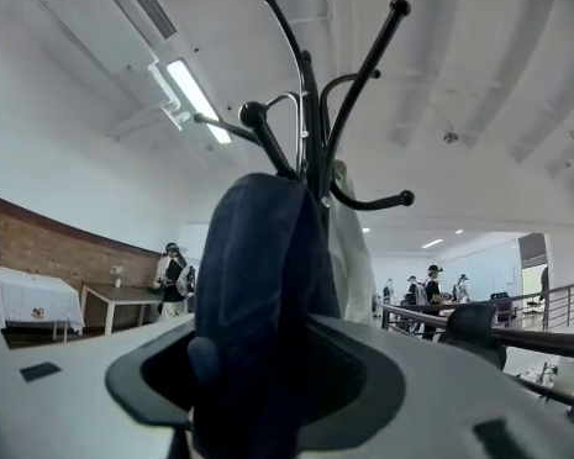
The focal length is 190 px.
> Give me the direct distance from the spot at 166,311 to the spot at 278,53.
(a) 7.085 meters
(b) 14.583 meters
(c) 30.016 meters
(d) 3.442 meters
d
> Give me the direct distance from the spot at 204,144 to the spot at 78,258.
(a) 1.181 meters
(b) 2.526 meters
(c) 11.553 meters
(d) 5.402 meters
b
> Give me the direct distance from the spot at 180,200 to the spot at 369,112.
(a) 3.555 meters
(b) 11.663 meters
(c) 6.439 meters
a
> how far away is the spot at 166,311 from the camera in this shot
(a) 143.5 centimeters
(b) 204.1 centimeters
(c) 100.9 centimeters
b
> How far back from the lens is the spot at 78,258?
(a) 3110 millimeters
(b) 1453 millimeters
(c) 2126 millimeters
b
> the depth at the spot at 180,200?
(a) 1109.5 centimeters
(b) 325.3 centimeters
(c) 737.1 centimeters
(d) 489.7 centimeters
b
